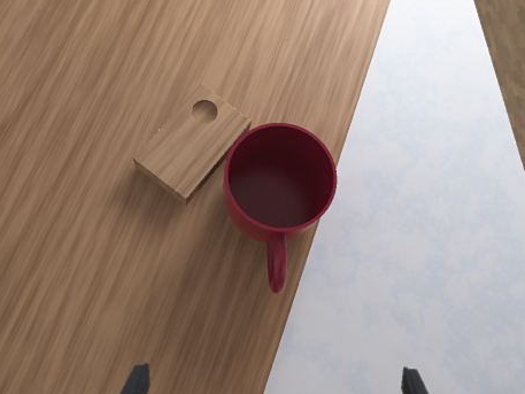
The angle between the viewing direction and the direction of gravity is 16 deg.
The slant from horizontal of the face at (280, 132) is 89 deg.
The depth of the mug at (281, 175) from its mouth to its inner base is 6 cm.
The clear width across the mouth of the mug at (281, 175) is 8 cm.
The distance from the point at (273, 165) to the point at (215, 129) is 6 cm.
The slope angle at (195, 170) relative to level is 0 deg.
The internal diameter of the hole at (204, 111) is 2 cm.
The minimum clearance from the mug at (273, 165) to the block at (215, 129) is 1 cm.
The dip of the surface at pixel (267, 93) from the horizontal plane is 0 deg.
